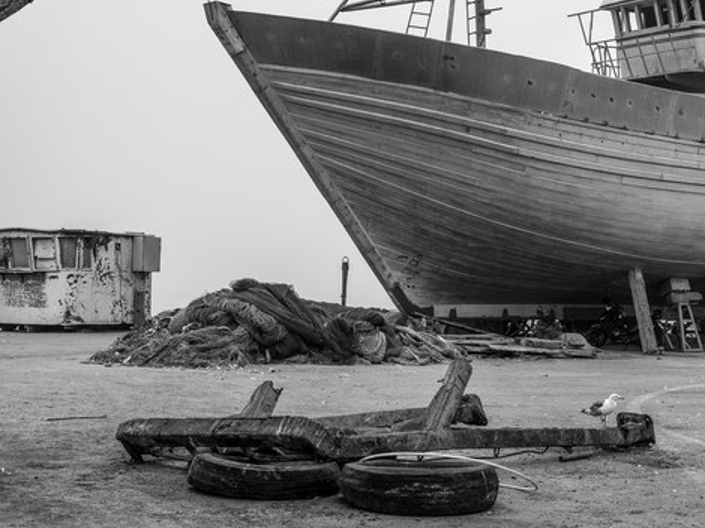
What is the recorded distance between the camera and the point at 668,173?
16.1m

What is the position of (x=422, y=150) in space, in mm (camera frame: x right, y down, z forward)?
(870, -1409, 14955)

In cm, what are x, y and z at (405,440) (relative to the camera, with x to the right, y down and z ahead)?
(25, 80, 553)

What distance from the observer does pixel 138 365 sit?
13.0 m

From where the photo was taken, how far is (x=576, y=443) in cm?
614

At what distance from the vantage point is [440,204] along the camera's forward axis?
51.0 feet

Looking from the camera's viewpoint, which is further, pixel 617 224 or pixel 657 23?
pixel 657 23

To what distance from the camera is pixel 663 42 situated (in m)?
19.2

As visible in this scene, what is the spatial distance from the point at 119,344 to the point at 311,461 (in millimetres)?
8636

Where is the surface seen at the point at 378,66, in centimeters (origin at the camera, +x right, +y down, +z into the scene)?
(32, -240, 1460)

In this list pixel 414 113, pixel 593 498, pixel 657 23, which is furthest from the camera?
pixel 657 23

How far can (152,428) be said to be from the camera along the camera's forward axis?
5972 mm

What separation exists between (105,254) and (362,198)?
677 cm

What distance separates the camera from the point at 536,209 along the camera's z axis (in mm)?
15531

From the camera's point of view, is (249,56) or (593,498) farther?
(249,56)

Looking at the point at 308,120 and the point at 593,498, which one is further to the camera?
the point at 308,120

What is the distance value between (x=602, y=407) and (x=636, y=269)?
9364 mm

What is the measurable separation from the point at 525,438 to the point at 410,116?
30.6 feet

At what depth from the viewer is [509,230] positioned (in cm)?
1580

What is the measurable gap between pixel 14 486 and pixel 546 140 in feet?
35.0

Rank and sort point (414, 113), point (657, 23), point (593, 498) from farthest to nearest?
point (657, 23) > point (414, 113) > point (593, 498)

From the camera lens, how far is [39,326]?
21124mm

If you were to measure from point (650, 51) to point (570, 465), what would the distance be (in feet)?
47.3
